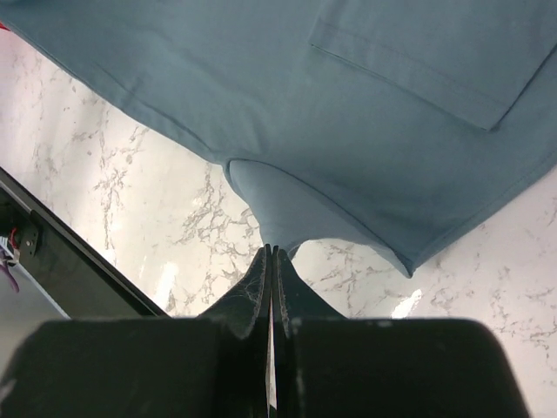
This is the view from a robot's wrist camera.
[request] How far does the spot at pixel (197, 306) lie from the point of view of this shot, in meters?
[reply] 0.448 m
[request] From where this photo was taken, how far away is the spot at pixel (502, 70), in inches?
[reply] 10.5 in
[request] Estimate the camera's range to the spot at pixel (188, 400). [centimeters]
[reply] 2.9 cm
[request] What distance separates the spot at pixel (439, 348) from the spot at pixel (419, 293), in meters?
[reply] 0.311 m
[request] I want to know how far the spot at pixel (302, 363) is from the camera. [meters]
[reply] 0.031 m
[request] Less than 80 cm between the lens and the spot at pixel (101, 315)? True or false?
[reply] True
